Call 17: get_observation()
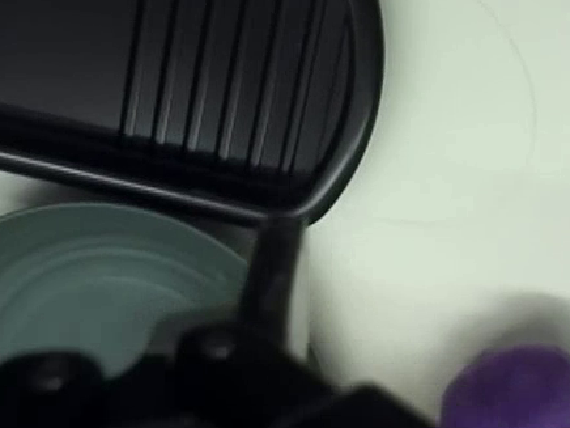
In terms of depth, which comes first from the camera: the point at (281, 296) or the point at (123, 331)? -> It's the point at (281, 296).
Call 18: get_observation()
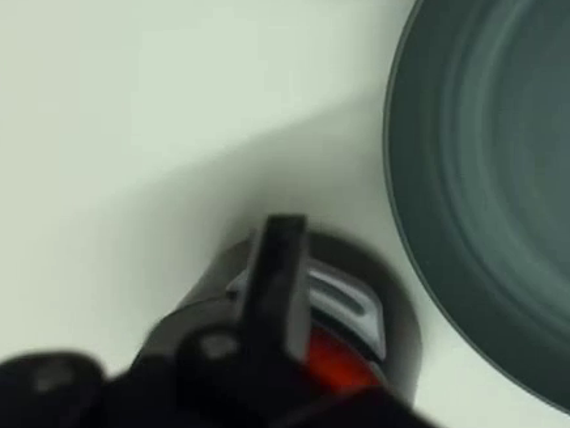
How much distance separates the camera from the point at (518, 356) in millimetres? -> About 397 mm from the camera.
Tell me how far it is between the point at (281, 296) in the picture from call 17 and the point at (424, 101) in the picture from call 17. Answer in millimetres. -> Somewhere around 370 mm.
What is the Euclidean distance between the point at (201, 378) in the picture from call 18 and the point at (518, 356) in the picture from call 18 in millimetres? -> About 306 mm, straight-line.
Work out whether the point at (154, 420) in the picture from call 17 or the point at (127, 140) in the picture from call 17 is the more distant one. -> It would be the point at (127, 140) in the picture from call 17.
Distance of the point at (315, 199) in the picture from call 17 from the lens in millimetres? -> Estimated at 481 mm.
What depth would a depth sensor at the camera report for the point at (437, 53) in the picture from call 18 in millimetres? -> Maybe 359 mm.
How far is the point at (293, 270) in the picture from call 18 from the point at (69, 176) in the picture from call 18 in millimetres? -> That's roughly 333 mm.
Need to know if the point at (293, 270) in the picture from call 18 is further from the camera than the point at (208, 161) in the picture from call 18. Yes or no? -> No.
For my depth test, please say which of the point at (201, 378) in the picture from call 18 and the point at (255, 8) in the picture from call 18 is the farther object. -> The point at (255, 8) in the picture from call 18.
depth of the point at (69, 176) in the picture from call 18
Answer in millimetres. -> 456 mm from the camera.
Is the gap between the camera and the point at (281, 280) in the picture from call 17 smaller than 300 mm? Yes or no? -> Yes.
